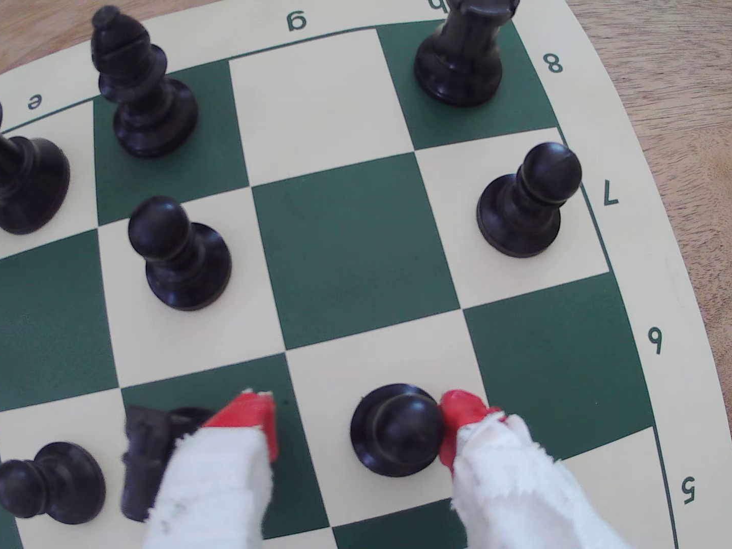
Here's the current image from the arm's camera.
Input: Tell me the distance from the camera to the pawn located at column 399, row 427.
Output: 4.0 inches
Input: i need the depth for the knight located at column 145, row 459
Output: 3.8 inches
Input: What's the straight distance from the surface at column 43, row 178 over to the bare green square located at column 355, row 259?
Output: 3.0 inches
